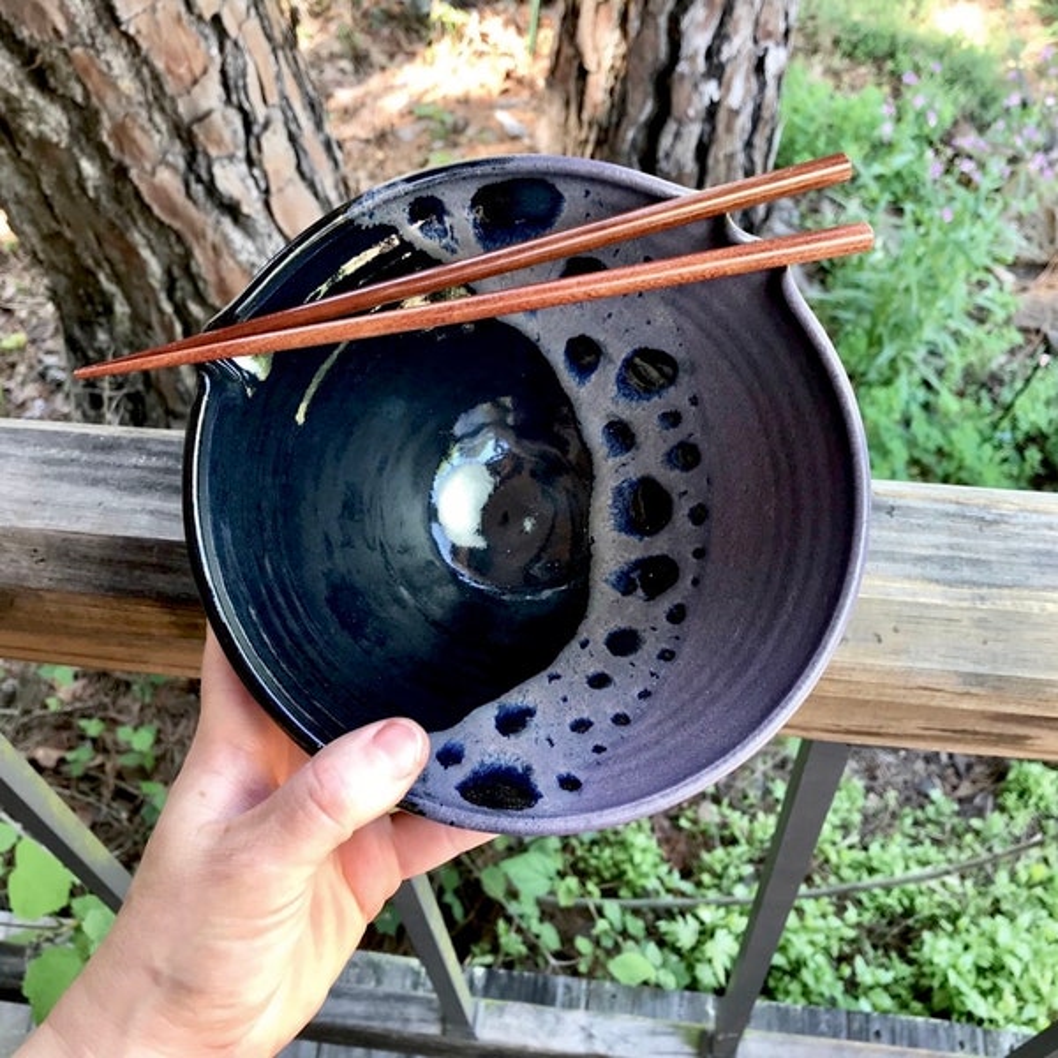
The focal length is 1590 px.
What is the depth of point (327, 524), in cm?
48.6
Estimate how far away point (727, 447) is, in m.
0.47
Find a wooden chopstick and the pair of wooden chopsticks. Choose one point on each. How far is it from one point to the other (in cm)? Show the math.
Wooden chopstick: pixel (522, 295), depth ~ 42.5 cm
Pair of wooden chopsticks: pixel (533, 254), depth ~ 43.8 cm
Gap across the image ~ 1.3 cm
Depth gap = 43.8 - 42.5 = 1.3 cm
Distance = sqrt(gap across the image**2 + depth gap**2) = sqrt(1.3**2 + 1.3**2) = 1.8 cm
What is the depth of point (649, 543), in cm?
49.1
